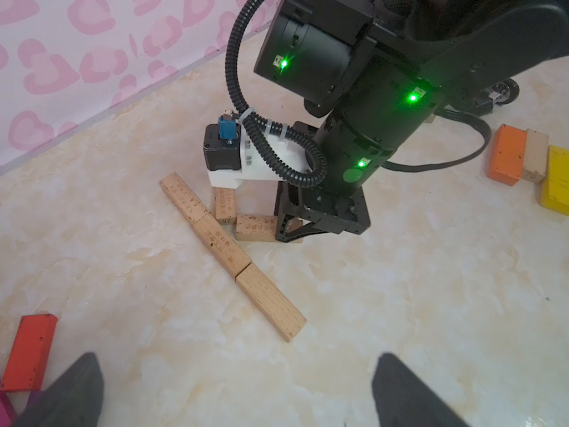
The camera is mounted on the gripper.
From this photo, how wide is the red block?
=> 1.3 inches.
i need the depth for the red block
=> 11.6 inches.
